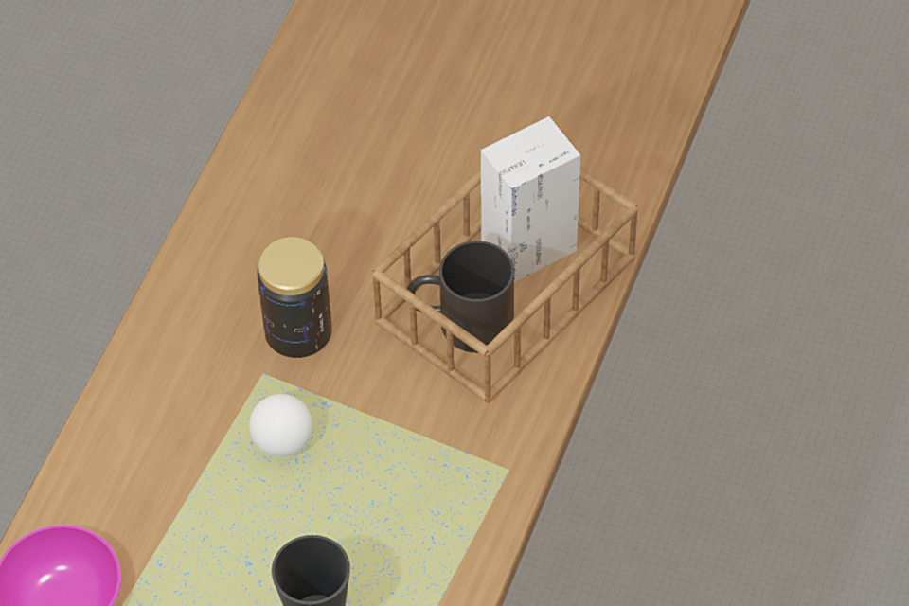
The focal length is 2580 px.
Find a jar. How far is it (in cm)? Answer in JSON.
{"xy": [294, 297], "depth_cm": 271.2}
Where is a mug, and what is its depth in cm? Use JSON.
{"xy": [474, 290], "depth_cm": 284.5}
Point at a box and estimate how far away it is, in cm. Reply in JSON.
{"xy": [531, 196], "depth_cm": 274.9}
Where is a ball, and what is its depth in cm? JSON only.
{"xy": [280, 425], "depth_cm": 268.5}
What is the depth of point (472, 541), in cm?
267.4
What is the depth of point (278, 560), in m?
2.55
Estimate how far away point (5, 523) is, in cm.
362.2
